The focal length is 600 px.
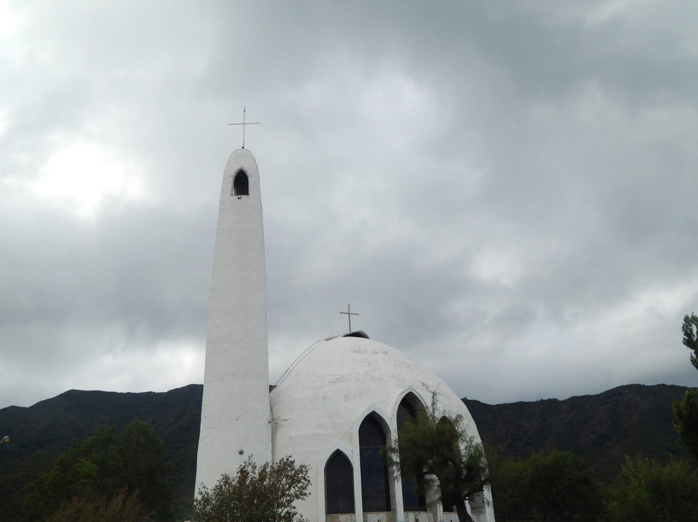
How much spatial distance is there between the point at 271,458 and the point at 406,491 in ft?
17.3

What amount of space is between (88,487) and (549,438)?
51.7 meters

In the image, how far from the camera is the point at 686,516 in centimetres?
2889

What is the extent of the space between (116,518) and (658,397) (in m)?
63.3

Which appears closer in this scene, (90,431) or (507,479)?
(507,479)

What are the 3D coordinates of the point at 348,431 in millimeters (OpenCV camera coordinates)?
(-12, 6323, 22125)

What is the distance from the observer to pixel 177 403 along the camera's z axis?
253 ft

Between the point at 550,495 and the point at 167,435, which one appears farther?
the point at 167,435

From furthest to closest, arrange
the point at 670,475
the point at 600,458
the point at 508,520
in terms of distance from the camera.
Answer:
the point at 600,458 → the point at 508,520 → the point at 670,475

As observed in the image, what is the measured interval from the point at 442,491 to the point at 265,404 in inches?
287

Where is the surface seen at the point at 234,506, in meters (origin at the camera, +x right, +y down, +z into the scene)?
(-2.95, 6.35, 15.39)

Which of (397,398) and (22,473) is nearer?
(397,398)

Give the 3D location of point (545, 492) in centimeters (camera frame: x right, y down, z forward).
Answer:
(1142, 1345, 3459)

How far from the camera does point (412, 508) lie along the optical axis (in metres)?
22.3

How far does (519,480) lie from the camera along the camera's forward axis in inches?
1373

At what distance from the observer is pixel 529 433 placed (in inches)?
2731

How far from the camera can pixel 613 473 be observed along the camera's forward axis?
51.0m

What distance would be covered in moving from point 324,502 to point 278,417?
374cm

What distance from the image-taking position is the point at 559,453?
1399 inches

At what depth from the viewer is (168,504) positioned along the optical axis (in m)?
41.4

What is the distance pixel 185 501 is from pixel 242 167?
3067 centimetres

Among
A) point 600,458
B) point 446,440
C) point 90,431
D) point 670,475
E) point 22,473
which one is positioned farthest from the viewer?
point 90,431

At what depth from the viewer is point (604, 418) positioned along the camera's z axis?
217 feet
